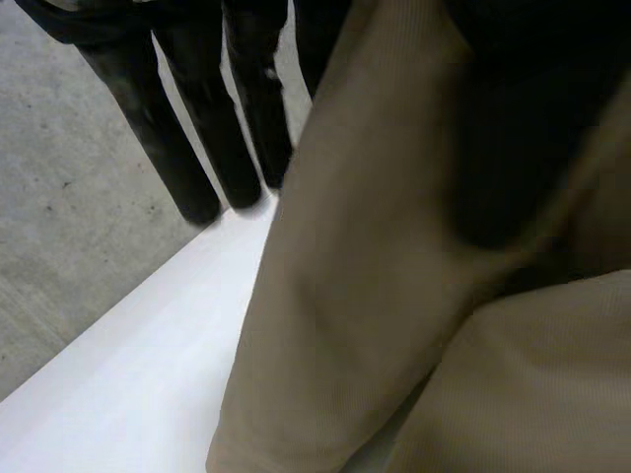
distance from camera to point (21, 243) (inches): 18.7
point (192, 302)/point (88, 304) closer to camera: point (192, 302)
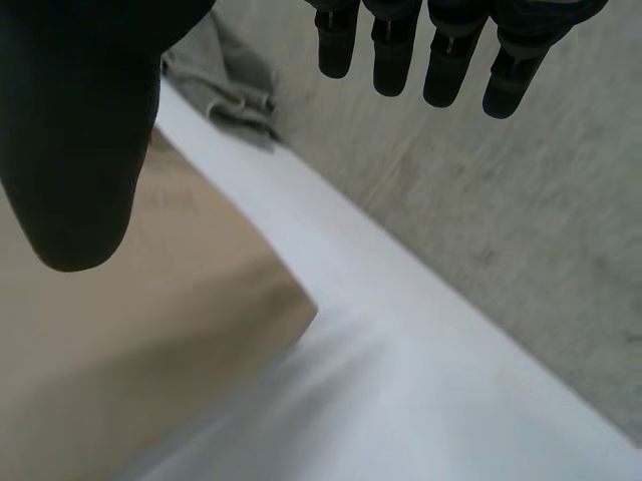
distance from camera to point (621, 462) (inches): 17.7
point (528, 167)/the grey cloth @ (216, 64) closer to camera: point (528, 167)
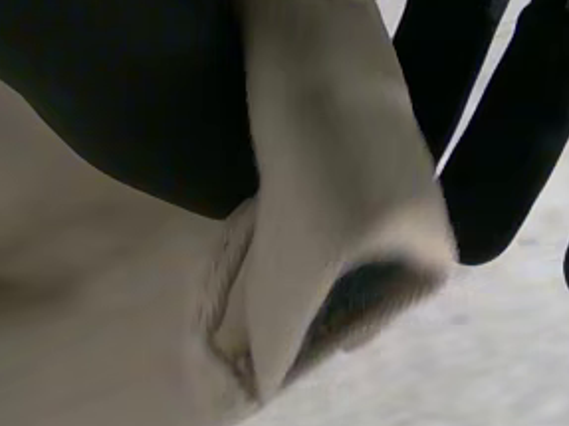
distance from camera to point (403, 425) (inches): 24.0
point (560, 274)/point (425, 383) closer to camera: point (425, 383)
